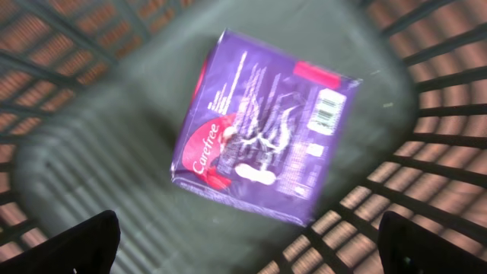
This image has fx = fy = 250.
The purple packet — how wide is it in reality?
Options: 4.5 inches | 2.3 inches
Answer: 4.5 inches
